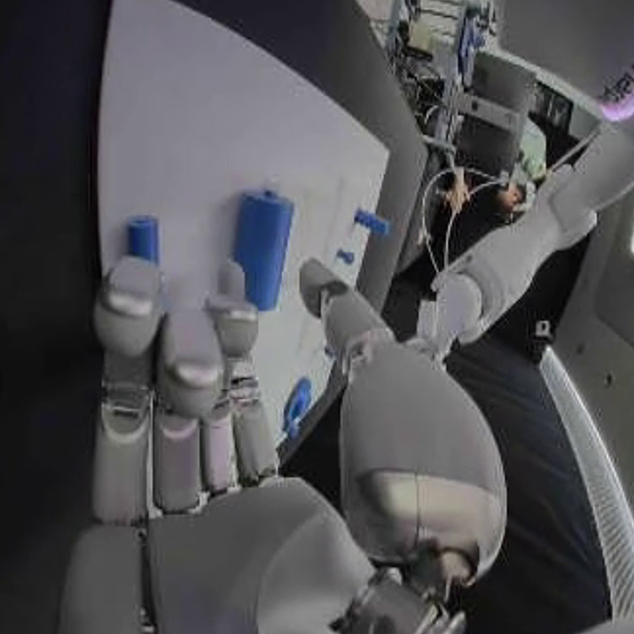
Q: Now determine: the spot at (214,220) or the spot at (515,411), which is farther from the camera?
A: The spot at (515,411) is further.
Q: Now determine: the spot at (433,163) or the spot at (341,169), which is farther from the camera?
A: The spot at (433,163) is further.
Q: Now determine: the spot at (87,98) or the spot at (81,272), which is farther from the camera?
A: The spot at (81,272) is further.
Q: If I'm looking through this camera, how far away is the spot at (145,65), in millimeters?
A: The spot at (145,65) sits about 77mm away.
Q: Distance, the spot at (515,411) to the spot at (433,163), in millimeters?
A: Somewhere around 1502mm.
